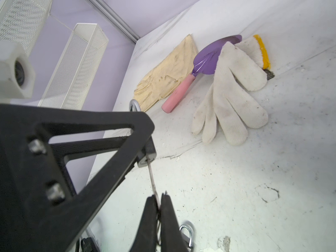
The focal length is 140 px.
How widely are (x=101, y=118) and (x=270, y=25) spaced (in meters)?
0.33

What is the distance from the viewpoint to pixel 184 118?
32.0cm

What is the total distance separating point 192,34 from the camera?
0.40 m

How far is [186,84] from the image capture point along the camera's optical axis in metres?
0.31

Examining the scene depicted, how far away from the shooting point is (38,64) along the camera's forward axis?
42.6 centimetres

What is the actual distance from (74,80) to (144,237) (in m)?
0.44

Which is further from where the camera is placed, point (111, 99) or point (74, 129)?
point (111, 99)

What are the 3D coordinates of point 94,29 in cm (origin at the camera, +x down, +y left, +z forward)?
(-27.6, 22.4, 40.8)

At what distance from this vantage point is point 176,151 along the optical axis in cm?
30.7

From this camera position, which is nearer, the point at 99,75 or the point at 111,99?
the point at 99,75

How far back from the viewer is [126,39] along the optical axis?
656 mm

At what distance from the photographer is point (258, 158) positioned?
8.34 inches

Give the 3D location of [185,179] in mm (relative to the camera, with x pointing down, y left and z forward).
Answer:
(95, -31, 272)

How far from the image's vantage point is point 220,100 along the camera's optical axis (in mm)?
255

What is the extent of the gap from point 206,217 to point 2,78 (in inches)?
10.86

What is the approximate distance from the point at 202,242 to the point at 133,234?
0.543ft

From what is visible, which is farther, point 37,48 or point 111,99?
point 111,99
